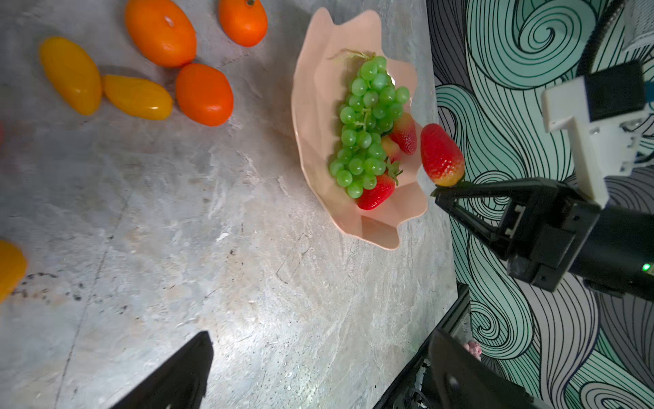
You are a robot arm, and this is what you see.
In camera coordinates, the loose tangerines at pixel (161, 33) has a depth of 16 cm.
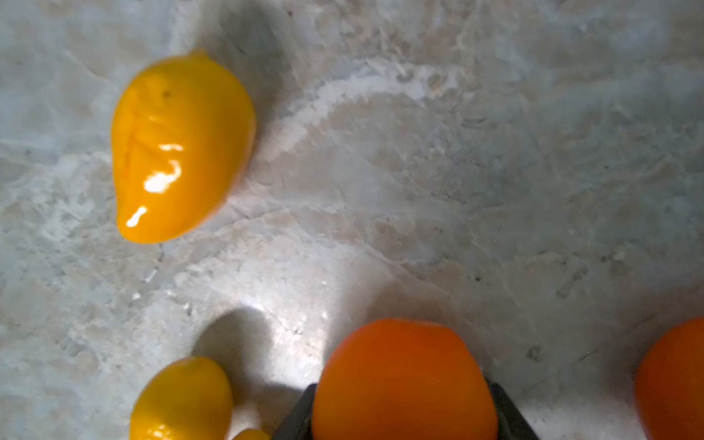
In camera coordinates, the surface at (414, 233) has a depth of 9 cm.
